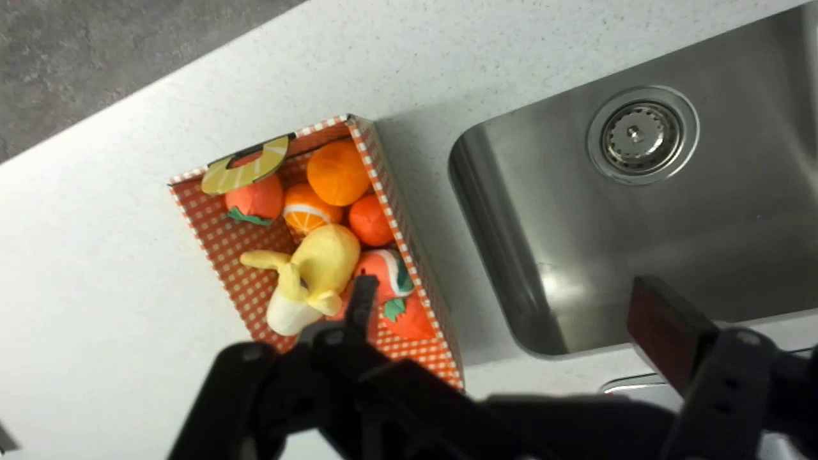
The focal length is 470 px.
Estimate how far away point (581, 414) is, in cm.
9.2
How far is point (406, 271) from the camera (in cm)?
39.7
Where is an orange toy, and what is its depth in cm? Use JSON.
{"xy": [336, 171], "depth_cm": 39.8}
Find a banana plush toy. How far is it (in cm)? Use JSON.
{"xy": [314, 270], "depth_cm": 41.1}
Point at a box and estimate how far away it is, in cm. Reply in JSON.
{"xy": [228, 237], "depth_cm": 42.8}
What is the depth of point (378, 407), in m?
0.091
